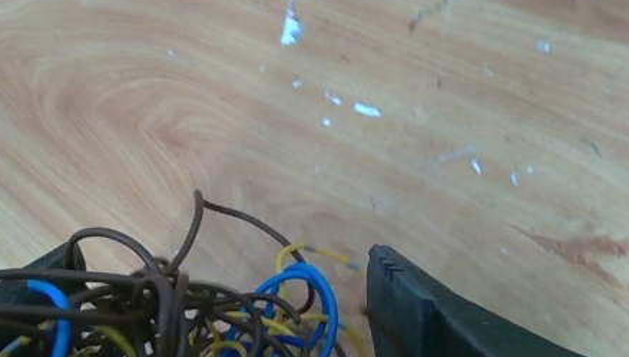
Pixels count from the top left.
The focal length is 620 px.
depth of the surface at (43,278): 5 inches
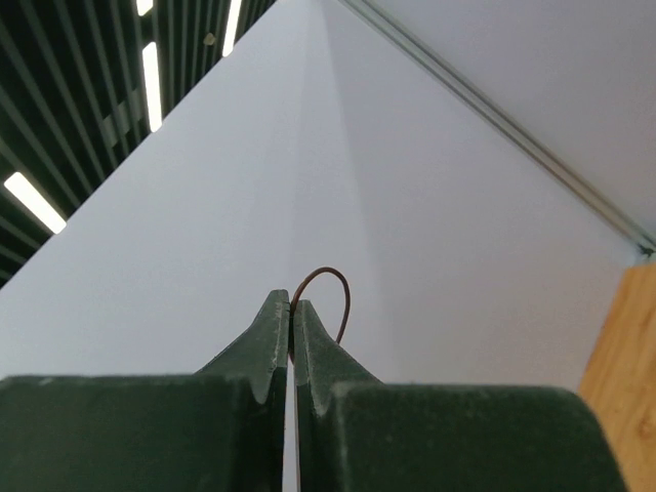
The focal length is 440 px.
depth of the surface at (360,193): 32 inches
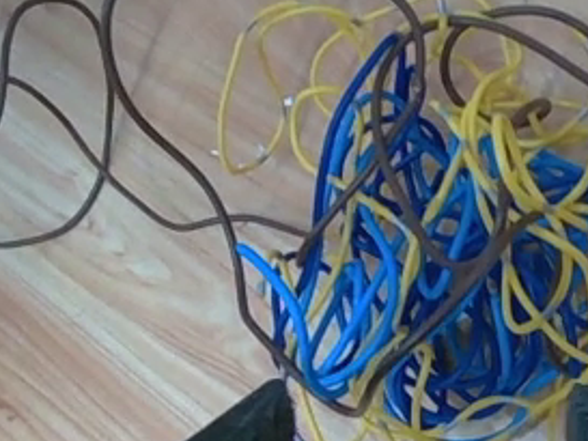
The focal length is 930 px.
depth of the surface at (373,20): 9 inches
